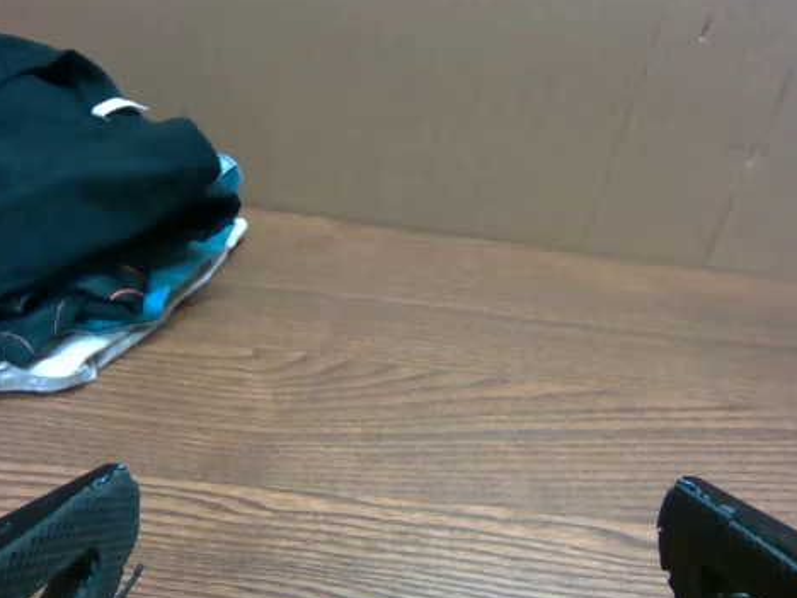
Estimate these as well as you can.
Prompt: Which way to the cloth at <45, 191> from the tool tip, left or right?
Response: left

Prompt: From the camera, how far is the cloth at <45, 191>? I need it in cm.
Response: 30.6 cm

